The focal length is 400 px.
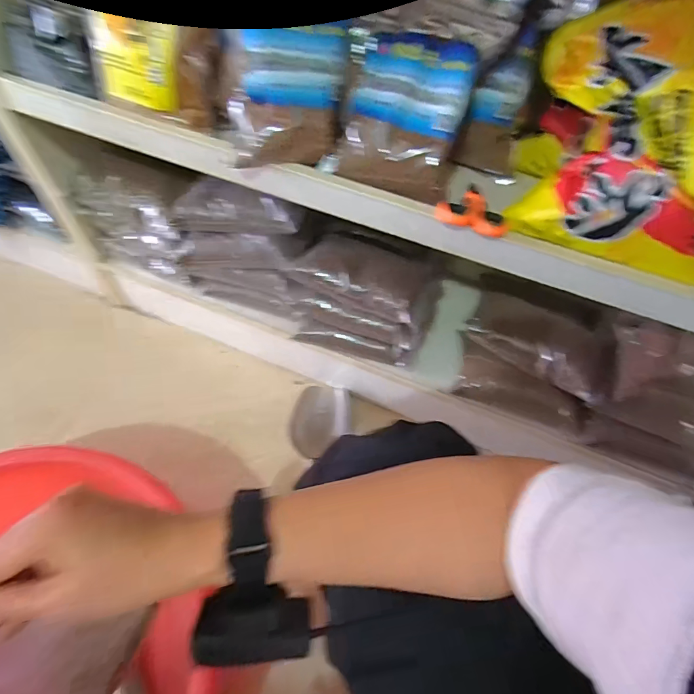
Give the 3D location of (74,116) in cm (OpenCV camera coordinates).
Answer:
(-38.2, -32.3, 56.4)

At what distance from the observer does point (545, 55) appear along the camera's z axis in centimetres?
45.5

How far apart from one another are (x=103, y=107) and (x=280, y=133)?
0.260 m

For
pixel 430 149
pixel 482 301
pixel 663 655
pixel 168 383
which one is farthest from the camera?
pixel 168 383

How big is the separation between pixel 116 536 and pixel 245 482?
58.7 cm

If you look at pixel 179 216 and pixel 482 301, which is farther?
pixel 482 301

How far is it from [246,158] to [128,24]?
0.624ft

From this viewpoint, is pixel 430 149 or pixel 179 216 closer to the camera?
pixel 430 149

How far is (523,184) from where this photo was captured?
0.528 m

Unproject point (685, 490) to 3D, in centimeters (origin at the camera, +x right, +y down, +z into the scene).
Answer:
(56.9, 24.1, 67.7)

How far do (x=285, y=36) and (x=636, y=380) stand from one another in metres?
0.644

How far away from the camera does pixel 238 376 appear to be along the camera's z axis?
919 mm

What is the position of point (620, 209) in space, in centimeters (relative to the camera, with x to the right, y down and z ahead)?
(27.0, -13.6, 39.8)

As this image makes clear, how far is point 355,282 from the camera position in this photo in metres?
0.647

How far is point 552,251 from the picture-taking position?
45.4cm

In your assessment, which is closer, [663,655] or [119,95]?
[663,655]

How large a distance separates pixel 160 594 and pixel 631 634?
0.746 ft

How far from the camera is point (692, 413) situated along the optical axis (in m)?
0.590

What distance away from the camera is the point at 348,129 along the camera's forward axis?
48.3 cm

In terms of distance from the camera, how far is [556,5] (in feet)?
1.413

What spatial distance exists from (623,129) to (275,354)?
2.230 ft

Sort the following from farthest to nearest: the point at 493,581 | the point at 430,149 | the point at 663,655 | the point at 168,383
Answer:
1. the point at 168,383
2. the point at 430,149
3. the point at 493,581
4. the point at 663,655

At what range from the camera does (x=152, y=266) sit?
804mm
